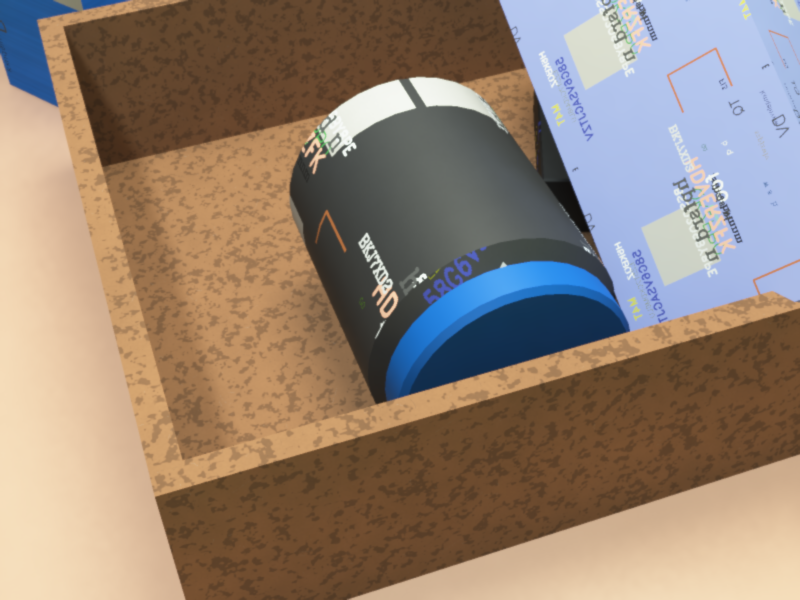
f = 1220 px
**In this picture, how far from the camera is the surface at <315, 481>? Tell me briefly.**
Close to 0.339 metres.

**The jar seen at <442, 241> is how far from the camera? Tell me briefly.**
Looks like 0.371 metres.

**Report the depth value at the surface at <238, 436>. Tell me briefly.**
Approximately 0.429 metres.

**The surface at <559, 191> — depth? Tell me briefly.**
Estimated at 0.485 metres.

